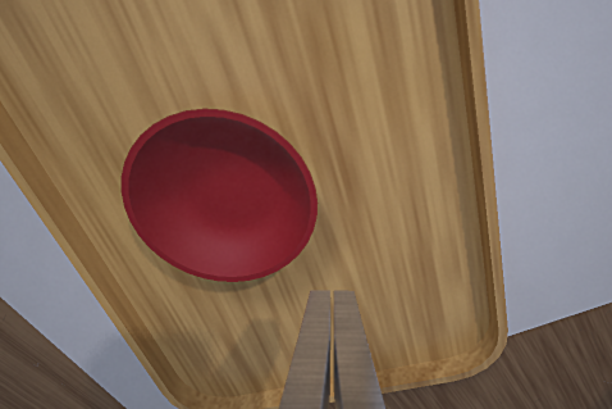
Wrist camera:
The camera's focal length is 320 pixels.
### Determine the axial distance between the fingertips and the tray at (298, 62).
6.0 cm

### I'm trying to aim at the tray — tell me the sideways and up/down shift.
1.4 cm left; 7.5 cm up

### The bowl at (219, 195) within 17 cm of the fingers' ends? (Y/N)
Y

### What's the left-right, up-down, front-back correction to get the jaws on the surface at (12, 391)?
21.4 cm left; 13.7 cm down; 6.4 cm forward

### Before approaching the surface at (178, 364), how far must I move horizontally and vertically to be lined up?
9.4 cm left; 10.4 cm down

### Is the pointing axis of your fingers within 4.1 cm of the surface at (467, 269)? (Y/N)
N

